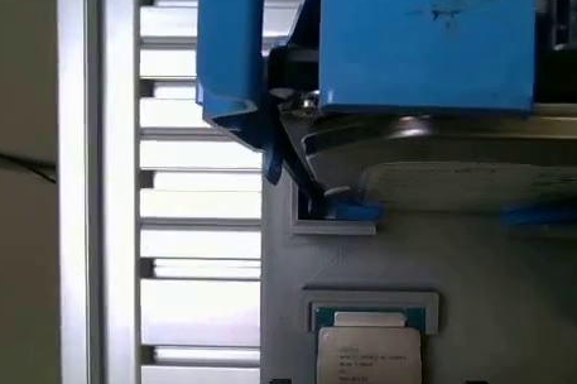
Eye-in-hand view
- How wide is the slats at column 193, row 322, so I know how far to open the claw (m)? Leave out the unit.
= 0.029
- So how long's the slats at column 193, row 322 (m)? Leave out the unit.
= 0.053
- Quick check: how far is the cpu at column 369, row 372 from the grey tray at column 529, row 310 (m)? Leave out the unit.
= 0.074
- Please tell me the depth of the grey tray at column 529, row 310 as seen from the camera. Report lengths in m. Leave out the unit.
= 0.210
